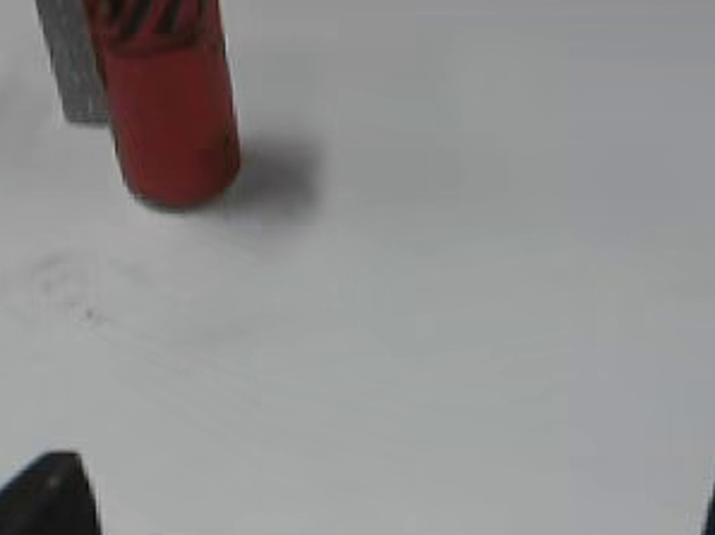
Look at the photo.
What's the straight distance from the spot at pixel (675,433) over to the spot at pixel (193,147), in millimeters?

241mm

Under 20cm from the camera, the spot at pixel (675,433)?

No

